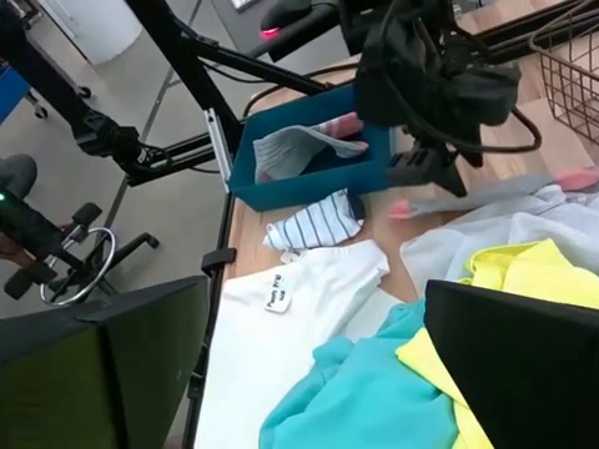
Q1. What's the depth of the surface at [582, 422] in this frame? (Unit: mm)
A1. 63 millimetres.

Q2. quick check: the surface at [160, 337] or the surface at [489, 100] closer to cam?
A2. The surface at [160, 337] is in front.

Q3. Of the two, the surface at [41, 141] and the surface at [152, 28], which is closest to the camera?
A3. The surface at [152, 28] is closer to the camera.

